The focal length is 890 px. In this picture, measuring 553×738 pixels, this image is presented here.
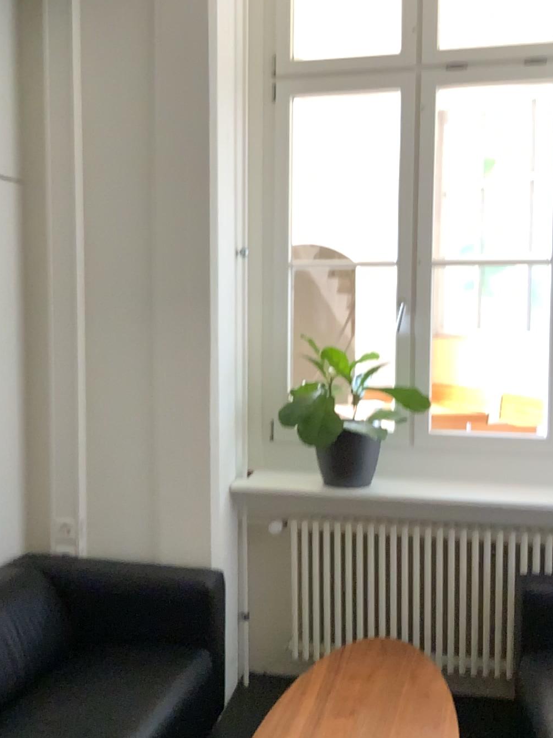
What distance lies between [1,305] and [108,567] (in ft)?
3.60

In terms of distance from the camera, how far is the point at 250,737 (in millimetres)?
2649

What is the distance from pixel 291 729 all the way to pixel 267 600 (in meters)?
1.26

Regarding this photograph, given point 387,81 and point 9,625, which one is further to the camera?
point 387,81

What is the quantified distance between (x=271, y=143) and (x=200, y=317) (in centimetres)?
97

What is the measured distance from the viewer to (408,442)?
3.80 meters

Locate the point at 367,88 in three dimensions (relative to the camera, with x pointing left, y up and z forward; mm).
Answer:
(-386, 1196, 3794)

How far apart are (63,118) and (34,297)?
28.1 inches

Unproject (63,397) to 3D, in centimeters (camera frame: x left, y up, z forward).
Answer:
(85, -11, 353)

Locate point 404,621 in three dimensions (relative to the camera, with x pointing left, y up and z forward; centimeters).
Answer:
(-53, -104, 373)

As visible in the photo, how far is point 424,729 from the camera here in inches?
106

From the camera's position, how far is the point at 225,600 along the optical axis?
3967 millimetres

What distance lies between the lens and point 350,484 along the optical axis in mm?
3698

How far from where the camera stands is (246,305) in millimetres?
3959

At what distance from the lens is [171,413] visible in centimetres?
350

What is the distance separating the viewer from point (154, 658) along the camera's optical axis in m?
3.07

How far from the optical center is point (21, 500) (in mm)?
3569

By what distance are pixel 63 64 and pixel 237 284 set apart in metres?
1.17

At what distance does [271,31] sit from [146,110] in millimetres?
776
